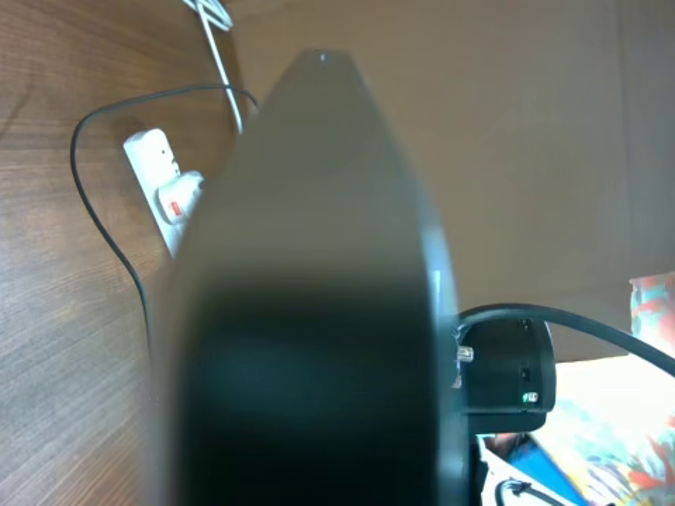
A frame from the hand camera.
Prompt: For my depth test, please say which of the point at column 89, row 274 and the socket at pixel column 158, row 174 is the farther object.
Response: socket at pixel column 158, row 174

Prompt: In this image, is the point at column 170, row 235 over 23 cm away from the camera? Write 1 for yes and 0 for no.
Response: 1

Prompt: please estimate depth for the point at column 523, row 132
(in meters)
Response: 0.771

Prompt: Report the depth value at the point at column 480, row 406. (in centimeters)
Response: 24.0

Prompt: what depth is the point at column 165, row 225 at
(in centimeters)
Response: 53.4

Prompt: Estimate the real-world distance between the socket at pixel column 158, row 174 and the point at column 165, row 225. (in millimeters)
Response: 61

